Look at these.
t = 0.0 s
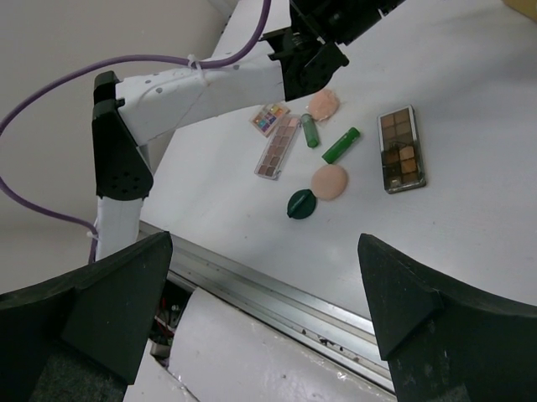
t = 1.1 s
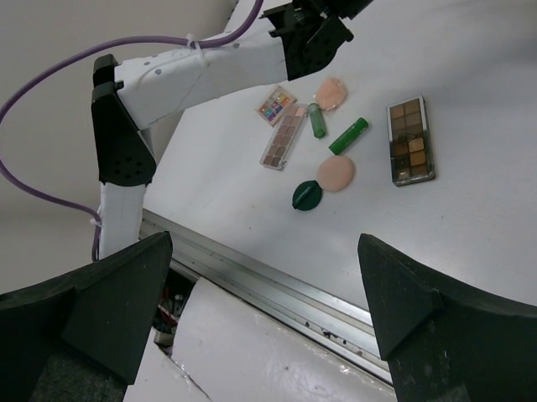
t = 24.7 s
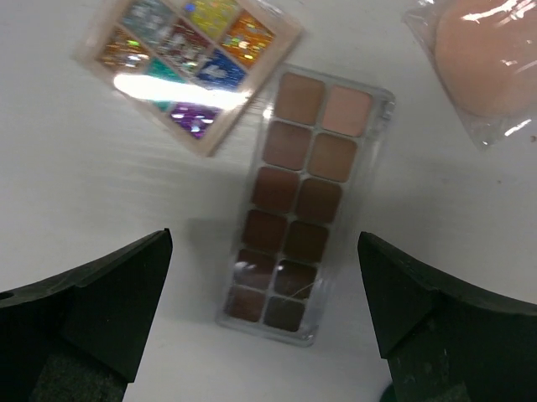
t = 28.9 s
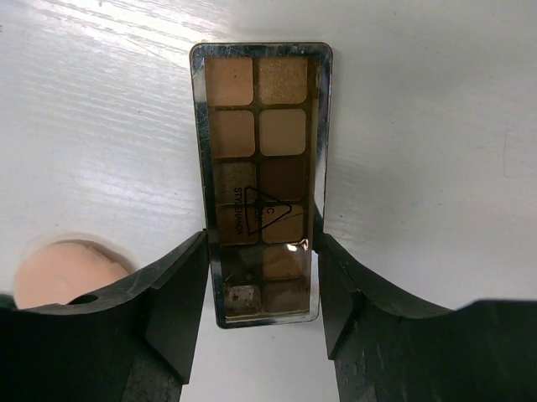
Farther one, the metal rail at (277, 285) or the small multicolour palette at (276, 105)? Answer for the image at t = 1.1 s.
The small multicolour palette
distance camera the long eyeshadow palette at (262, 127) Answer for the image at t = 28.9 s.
Roughly 0.135 m
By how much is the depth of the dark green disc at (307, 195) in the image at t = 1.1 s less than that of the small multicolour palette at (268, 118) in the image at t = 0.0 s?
0.147 m
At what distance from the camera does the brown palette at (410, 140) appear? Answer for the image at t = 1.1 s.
Roughly 0.446 m
